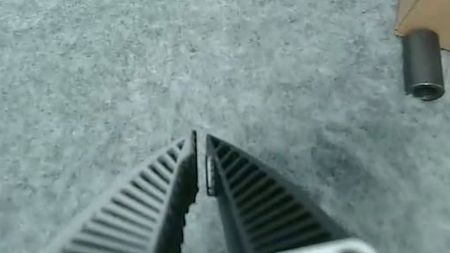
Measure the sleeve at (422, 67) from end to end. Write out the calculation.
Real size ≈ 4.0 cm
Endpoints: (419, 28), (425, 100)
Size in the image = √((425 - 419)² + (100 - 28)²) = 72 px
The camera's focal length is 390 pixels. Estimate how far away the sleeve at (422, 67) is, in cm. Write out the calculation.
Depth = focal length · real size / size in the image = 390 · 4.0 / 72 = 21.7 cm
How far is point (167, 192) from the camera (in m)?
0.096
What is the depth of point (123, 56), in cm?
20.6
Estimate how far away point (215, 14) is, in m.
0.217
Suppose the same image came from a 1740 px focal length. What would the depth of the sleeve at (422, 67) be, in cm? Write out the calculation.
Depth = focal length · real size / size in the image = 1740 · 4.0 / 72 = 96.7 cm
